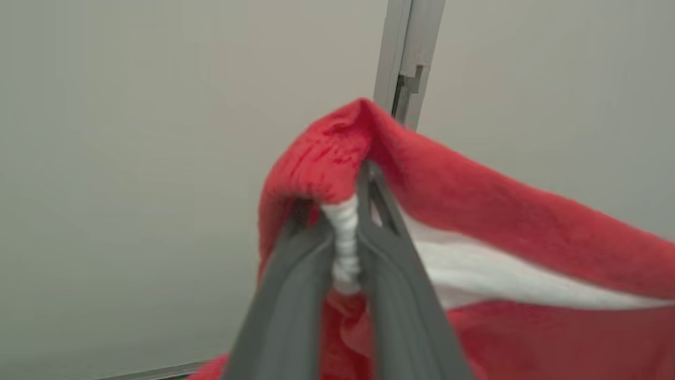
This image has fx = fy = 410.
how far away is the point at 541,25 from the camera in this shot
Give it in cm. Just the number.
42.0
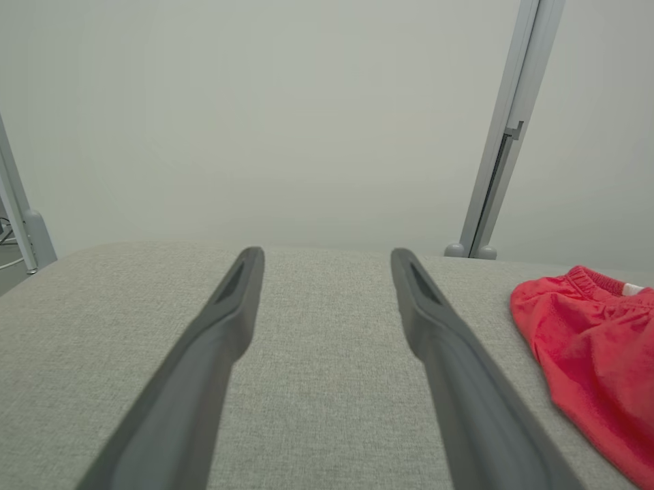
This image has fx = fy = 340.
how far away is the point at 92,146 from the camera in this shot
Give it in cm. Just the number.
70.7
